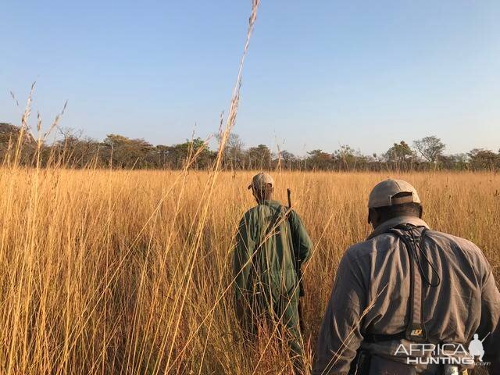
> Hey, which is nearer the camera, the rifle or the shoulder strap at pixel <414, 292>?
It looks like the shoulder strap is nearer.
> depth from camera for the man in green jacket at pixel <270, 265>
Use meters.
It's 2.62 m away.
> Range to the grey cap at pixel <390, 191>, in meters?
Roughly 1.61 m from the viewpoint.
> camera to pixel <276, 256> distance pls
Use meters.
Approximately 2.63 m.
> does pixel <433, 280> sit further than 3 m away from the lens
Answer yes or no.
No
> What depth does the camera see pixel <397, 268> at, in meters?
I'd estimate 1.44 m.
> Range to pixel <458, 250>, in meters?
Somewhere near 1.48 m.
